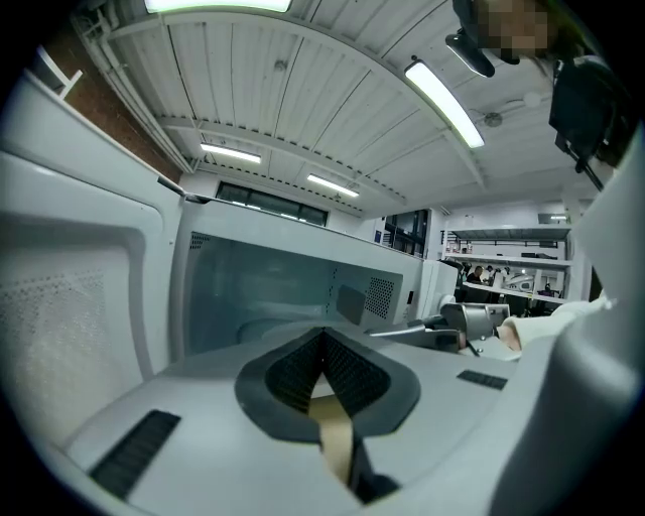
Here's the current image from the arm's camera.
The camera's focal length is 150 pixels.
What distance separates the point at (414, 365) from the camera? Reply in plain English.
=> Around 2.2 inches.
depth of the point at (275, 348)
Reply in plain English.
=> Roughly 2.9 inches from the viewpoint.
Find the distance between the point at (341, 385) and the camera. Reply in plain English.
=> Approximately 3.2 inches.
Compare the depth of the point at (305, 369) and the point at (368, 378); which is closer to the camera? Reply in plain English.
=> the point at (368, 378)
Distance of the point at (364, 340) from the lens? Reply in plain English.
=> Approximately 3.3 inches.
